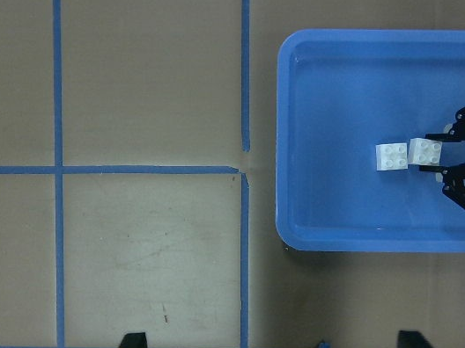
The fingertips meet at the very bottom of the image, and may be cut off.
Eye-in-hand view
What's the along-axis gap between the gripper tips and the block at x=390, y=155?
(a) 34.9 cm
(b) 19.4 cm
(c) 62.5 cm
(a) 34.9 cm
The gripper must shift which way to line up with the block at x=390, y=155, left or right?
(a) right
(b) left
(a) right
In the gripper's camera frame: up or down to point at the block at x=390, y=155?
(a) down
(b) up
(b) up
